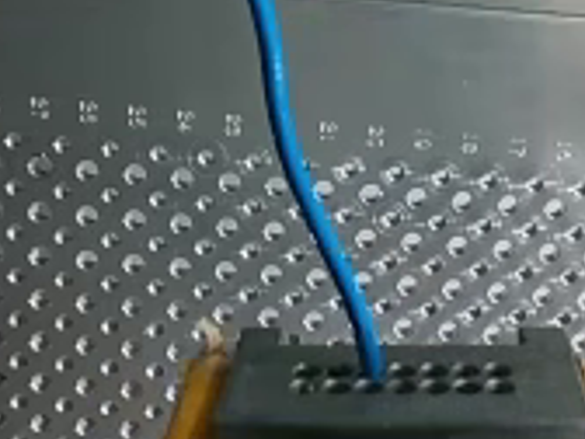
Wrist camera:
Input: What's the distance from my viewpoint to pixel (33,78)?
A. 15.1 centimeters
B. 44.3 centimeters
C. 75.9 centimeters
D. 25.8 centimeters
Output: B.
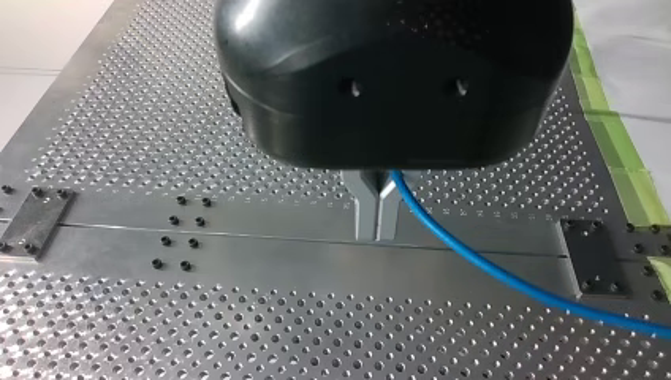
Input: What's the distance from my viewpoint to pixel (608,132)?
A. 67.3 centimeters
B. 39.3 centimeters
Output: A.
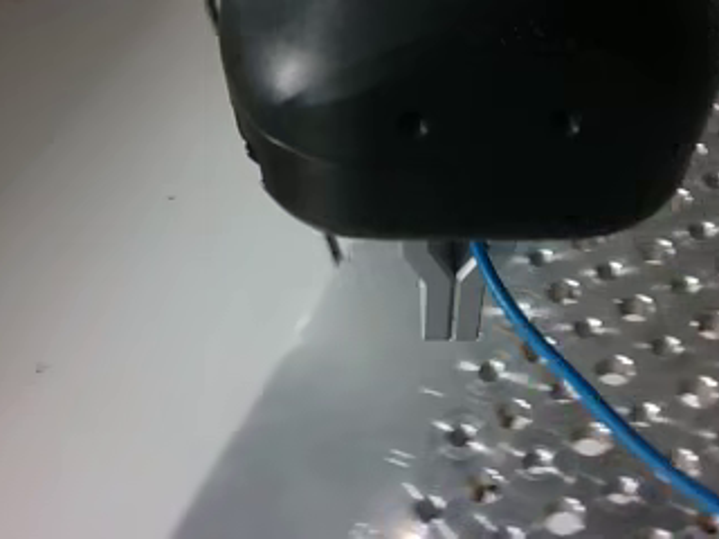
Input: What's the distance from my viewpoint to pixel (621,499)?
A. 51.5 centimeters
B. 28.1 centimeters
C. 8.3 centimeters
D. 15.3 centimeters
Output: D.
